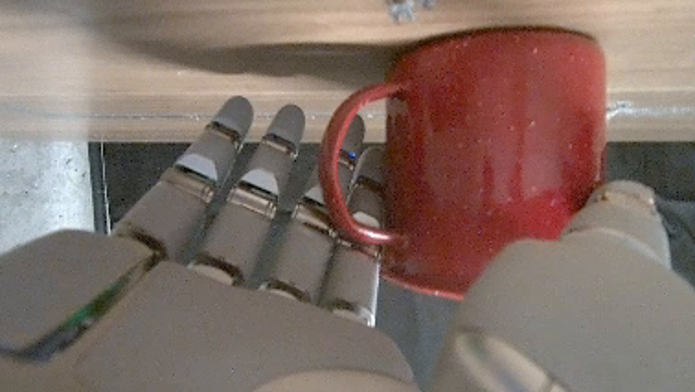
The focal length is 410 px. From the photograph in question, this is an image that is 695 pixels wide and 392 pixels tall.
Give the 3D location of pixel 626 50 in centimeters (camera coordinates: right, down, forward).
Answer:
(10.2, -5.0, 15.5)

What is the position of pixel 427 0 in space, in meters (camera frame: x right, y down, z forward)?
(0.021, -0.048, 0.109)

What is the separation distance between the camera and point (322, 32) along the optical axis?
13.3cm

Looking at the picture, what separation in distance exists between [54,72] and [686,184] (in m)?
0.69

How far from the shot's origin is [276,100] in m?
0.25

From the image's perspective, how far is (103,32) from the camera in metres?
0.13

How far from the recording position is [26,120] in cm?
35.1

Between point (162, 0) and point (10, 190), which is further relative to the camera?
point (10, 190)

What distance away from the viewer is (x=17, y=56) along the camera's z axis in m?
0.16

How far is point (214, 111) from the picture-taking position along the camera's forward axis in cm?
29.6

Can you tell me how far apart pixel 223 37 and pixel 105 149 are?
60.3cm

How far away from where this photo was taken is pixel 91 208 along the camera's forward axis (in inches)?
26.02

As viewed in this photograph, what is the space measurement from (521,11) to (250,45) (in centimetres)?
8.9

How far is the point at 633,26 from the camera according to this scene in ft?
0.42

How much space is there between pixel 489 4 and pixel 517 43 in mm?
12

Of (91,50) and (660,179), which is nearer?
(91,50)

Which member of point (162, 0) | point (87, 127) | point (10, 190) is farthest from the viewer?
point (10, 190)

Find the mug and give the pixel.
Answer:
[499,149]
